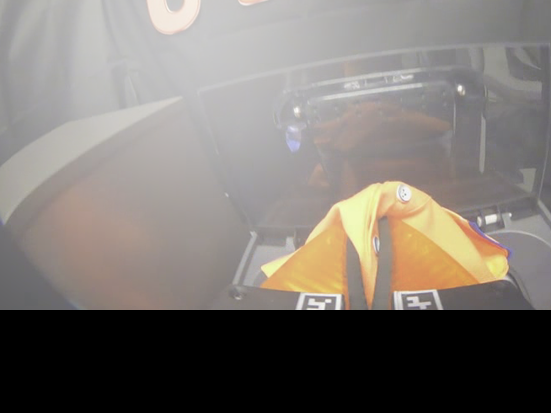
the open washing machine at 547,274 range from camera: 16.3 cm
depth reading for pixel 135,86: 109.8 cm
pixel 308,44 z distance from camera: 73.3 cm
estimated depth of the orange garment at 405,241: 10.7 cm
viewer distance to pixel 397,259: 9.4 cm
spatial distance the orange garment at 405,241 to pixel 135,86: 126.7 cm
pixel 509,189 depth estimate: 24.2 cm
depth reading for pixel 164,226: 27.0 cm
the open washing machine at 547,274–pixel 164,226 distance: 41.3 cm
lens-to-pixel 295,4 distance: 67.8 cm
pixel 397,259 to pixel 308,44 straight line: 76.1 cm
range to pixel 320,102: 27.8 cm
